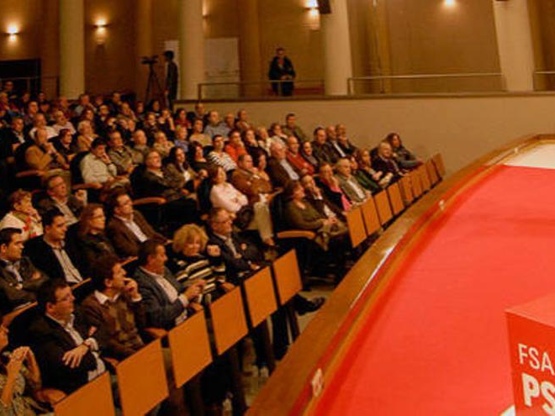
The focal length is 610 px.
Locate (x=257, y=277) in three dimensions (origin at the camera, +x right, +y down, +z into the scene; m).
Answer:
(-0.10, 0.34, 3.03)

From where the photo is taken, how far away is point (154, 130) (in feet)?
21.6

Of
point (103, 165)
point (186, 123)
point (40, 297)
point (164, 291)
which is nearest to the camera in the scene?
point (40, 297)

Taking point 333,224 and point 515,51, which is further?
point 515,51

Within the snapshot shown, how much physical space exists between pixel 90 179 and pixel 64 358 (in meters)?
2.79

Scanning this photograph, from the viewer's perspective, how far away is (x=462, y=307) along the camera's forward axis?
224cm

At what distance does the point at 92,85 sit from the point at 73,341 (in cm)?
1112

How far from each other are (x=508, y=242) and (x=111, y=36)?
11.4 meters

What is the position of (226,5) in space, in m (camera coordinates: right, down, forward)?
(-1.03, -4.08, 12.33)

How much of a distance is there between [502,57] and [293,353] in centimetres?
709

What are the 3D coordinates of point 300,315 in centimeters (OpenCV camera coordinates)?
(15, 70, 400)

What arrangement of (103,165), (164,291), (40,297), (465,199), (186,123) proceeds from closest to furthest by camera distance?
(40,297) < (164,291) < (465,199) < (103,165) < (186,123)

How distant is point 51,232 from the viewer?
333 centimetres

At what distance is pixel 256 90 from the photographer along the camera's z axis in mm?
11674

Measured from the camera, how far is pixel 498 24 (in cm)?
797

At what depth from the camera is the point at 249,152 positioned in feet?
21.1

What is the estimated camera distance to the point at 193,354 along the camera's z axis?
98.2 inches

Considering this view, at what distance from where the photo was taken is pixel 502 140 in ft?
24.6

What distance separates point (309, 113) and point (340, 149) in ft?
4.62

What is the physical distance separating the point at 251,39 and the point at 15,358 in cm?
1051

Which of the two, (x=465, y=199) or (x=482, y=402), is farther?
(x=465, y=199)

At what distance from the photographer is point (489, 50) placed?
1066 centimetres

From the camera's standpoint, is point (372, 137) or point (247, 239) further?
point (372, 137)
